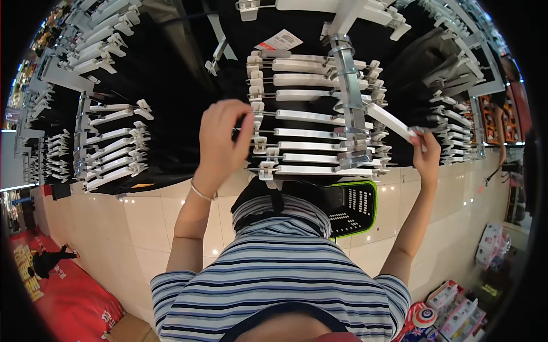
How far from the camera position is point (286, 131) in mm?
280

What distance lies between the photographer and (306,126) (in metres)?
0.345

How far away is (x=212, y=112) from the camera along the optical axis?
223 millimetres

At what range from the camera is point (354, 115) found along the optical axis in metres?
0.201

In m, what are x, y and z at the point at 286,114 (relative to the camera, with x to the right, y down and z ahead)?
(0.029, -0.097, 0.285)

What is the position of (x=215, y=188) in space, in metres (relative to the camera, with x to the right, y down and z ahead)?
(-0.082, 0.026, 0.256)

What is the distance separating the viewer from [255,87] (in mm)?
293

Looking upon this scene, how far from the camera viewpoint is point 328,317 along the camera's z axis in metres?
0.142

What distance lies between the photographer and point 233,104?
223 millimetres

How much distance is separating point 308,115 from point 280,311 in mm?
295

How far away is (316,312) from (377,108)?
314 millimetres

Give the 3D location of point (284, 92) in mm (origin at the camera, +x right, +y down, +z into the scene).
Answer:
(26, -139, 286)

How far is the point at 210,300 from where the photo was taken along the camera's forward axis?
0.168m

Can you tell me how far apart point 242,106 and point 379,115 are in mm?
233

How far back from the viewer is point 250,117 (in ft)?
0.777
